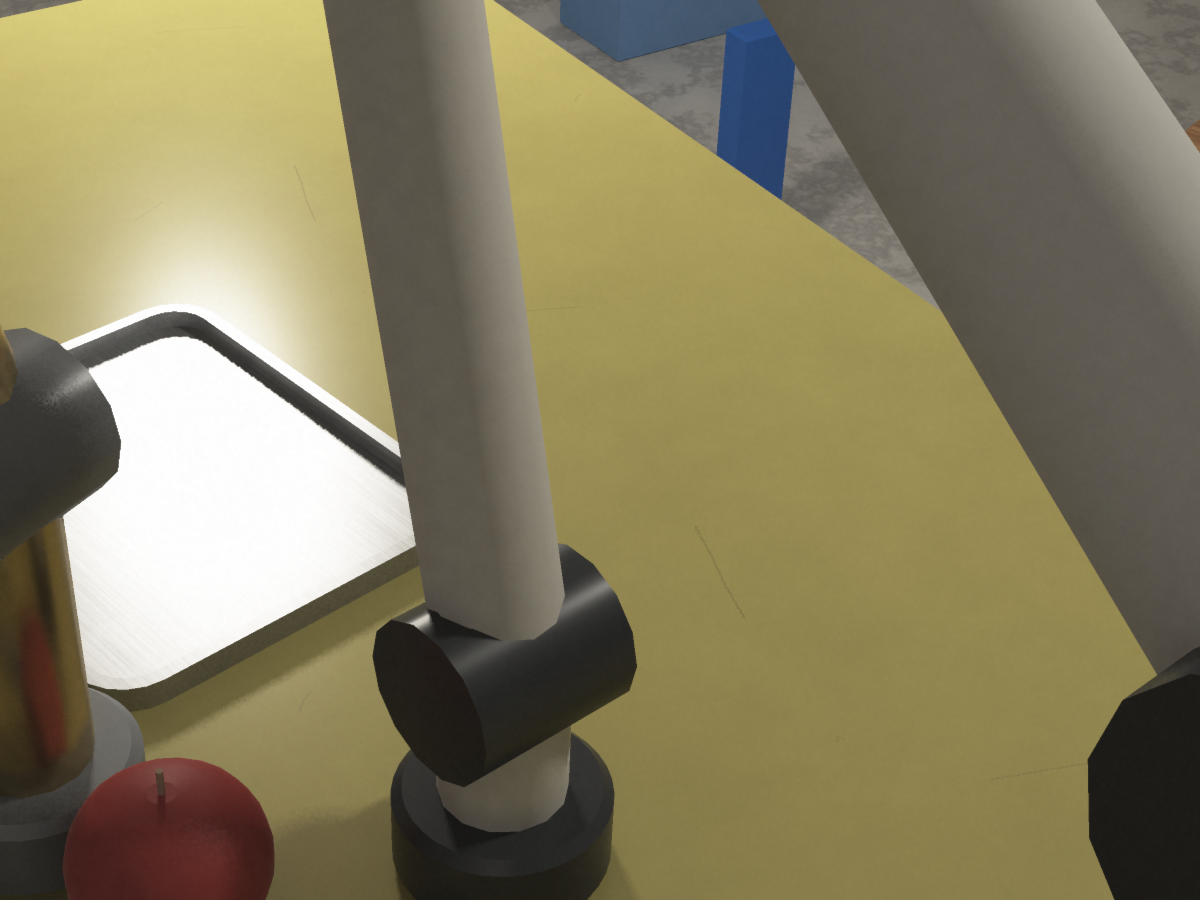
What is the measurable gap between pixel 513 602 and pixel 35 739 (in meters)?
0.178

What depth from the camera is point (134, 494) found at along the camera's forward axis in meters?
0.918

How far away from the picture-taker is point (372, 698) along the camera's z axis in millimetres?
823

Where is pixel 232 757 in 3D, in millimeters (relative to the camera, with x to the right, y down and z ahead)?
(-140, 117, 794)

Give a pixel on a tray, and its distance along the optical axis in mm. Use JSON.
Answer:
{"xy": [221, 506], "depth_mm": 914}

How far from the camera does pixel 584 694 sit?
2.269 ft

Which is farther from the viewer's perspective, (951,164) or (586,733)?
(586,733)

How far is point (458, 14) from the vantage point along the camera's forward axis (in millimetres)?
590

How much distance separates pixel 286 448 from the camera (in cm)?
95.0

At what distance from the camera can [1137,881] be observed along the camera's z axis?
292mm

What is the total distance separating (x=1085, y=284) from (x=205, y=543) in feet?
2.101

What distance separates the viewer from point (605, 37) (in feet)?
10.601

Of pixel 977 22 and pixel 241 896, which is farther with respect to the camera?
pixel 241 896

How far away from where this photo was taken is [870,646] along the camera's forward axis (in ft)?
2.821

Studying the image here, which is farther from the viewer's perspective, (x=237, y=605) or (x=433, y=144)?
(x=237, y=605)

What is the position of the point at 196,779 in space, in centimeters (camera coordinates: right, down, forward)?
(-13.5, 11.0, 69.6)

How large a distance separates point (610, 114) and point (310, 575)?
1.500ft

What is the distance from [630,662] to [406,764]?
0.327 ft
